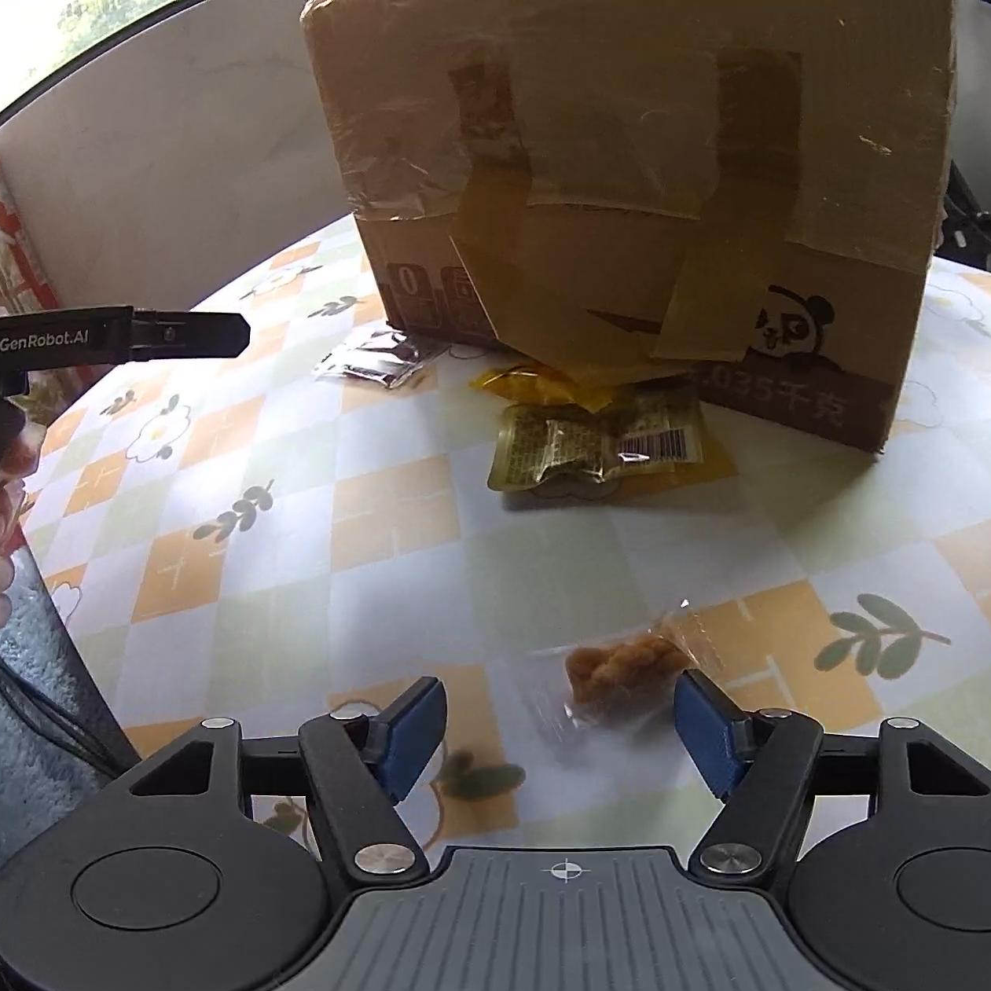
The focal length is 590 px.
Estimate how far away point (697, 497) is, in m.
0.23
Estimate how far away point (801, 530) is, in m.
0.21
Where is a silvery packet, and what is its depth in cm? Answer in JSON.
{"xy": [383, 360], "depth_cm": 32.7}
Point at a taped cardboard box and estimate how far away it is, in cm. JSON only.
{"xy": [634, 196], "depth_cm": 20.0}
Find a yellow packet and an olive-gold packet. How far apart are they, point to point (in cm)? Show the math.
Yellow packet: pixel (544, 387), depth ≈ 25.7 cm
Olive-gold packet: pixel (597, 450), depth ≈ 24.1 cm
Difference across the image ≈ 3.9 cm
Depth difference = 25.7 - 24.1 = 1.6 cm
Total distance = √(difference across the image² + depth difference²) = √(3.9² + 1.6²) = 4.2 cm
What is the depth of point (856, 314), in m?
0.19
